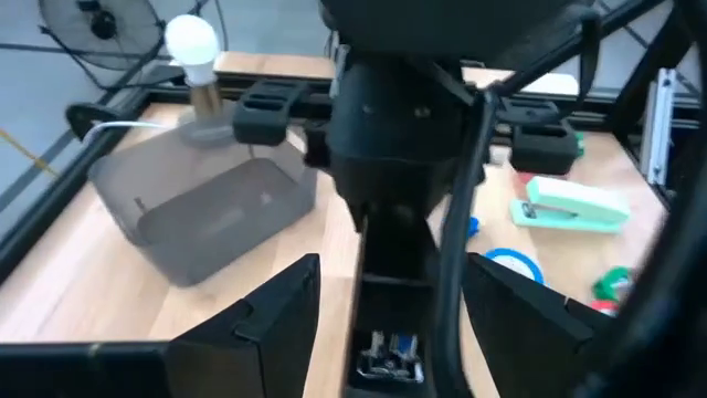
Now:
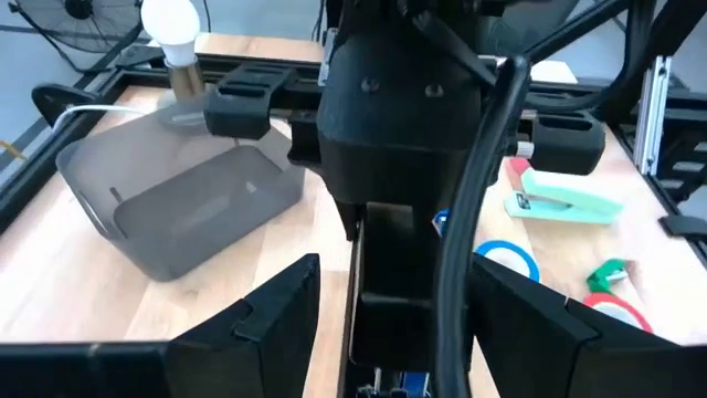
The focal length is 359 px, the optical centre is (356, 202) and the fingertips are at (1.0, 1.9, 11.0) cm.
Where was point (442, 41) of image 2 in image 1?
[427, 70]
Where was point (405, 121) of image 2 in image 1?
[402, 136]
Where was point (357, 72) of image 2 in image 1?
[358, 97]
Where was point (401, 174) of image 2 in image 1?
[399, 182]
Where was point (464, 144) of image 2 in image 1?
[452, 156]
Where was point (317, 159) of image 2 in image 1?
[327, 164]
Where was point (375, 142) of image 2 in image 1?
[372, 154]
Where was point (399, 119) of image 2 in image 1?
[396, 136]
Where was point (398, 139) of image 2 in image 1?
[392, 153]
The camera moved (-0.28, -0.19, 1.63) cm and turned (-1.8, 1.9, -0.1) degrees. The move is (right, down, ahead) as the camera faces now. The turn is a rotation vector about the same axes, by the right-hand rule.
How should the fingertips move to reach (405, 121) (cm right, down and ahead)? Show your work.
Same point in image 1: (402, 136)
Lens distortion: small
Without the rotation = (402, 136) rotated by (1.8, -1.9, 0.1) degrees = (390, 125)
Shift in x = 390 - 405 = -15 px
Pixels from centre = 390 - 356 = 34 px
Depth = (focal length · move right - pixels from centre · move ahead) / shift = (359 · (-0.28) - 34 · 1.63) / (-15) = (-100.52 - 55.42) / (-15) = -155.94 / (-15) = 10.4 cm
Right of the camera = (x - centre x) · depth / focal length = (405 - 356) · 10.4 / 359 = 1.4 cm
Down from the camera = (y - centre y) · depth / focal length = (121 - 202) · 10.4 / 359 = -2.3 cm
Offset = (right, down, depth) - fingertips = (1.4, -2.3, 10.4) - (1.0, 1.9, 11.0) = (0.4, -4.2, -0.6) cm
Between the fingers? no
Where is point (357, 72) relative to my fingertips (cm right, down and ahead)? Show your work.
Same point in image 1: (358, 97)
Lens distortion: small, but the point shifts too little to triangulate reliably
Depth by eye ≈ 11.4 cm
Right of the camera = (x - centre x) · depth / focal length = (357 - 356) · 11.4 / 359 = 0.0 cm
Down from the camera = (y - centre y) · depth / focal length = (72 - 202) · 11.4 / 359 = -4.1 cm
Offset = (right, down, depth) - fingertips = (0.0, -4.1, 11.4) - (1.0, 1.9, 11.0) = (-1.0, -6.0, 0.4) cm
Between the fingers? no
